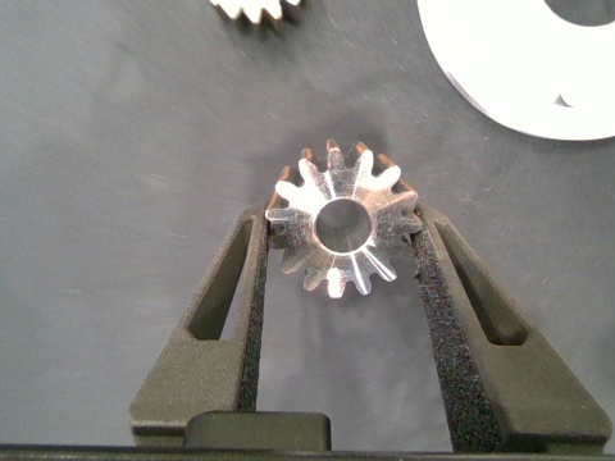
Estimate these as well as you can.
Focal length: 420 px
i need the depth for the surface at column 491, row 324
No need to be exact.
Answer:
0.09m
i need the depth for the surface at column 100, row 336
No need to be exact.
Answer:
0.20m
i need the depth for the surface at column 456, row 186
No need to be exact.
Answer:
0.19m
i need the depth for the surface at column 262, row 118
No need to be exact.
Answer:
0.18m
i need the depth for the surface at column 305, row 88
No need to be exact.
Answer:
0.18m
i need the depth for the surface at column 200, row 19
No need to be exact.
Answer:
0.17m
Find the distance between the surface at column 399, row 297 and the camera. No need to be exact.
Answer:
0.20m
